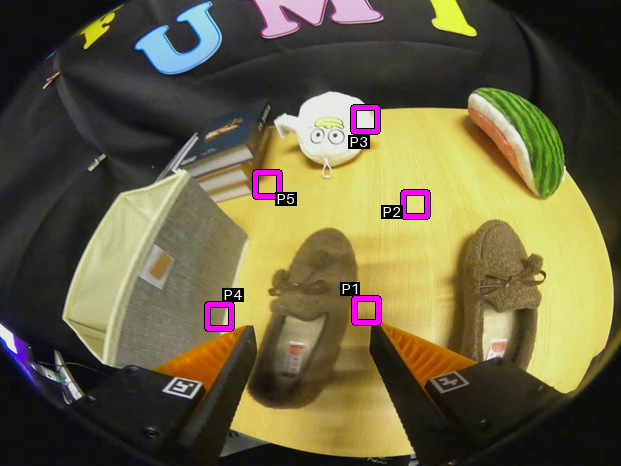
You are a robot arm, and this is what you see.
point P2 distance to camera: 32.4 cm.
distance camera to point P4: 29.3 cm.
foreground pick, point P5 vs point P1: Point P1.
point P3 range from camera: 38.2 cm.
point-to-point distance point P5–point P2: 29.1 cm.
